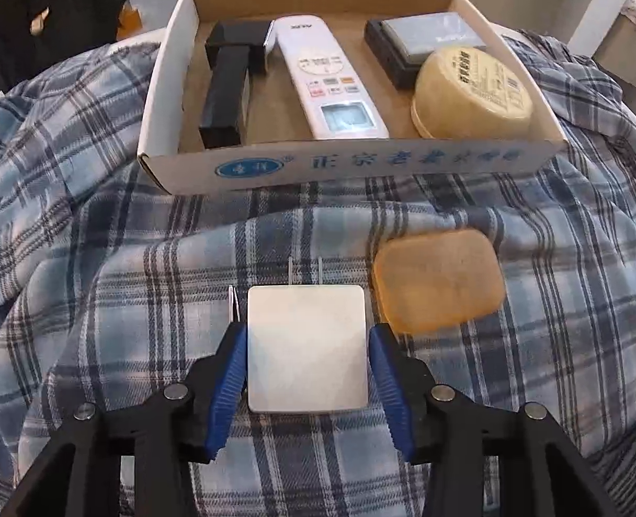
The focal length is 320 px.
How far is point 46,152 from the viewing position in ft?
0.467

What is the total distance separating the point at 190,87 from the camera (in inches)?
7.07

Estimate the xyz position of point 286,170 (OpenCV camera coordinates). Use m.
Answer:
(-0.015, -0.041, 0.147)

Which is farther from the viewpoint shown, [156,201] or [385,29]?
[385,29]

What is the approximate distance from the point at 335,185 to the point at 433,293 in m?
0.076

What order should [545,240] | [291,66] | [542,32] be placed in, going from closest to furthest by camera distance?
[545,240]
[291,66]
[542,32]

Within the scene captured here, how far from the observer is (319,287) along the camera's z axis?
0.412 feet

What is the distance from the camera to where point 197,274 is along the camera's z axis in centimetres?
13.6

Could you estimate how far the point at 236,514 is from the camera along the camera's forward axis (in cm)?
10.2

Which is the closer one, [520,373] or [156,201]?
[520,373]

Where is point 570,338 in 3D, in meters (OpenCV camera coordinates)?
(0.150, 0.049, 0.143)

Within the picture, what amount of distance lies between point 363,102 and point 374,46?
7.9 cm

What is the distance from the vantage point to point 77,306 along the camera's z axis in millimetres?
132

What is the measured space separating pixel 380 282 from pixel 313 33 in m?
0.181

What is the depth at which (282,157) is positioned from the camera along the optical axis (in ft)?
0.444

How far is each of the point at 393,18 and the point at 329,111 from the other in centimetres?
16.1

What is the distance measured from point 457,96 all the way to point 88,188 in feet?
0.680

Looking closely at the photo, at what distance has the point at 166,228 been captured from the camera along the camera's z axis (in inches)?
6.00

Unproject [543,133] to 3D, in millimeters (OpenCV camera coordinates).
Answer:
(150, -81, 162)

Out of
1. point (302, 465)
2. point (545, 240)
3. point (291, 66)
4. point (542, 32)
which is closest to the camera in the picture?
point (302, 465)

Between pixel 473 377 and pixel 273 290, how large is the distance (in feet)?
0.336

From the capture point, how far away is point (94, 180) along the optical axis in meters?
0.149

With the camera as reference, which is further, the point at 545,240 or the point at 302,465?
the point at 545,240
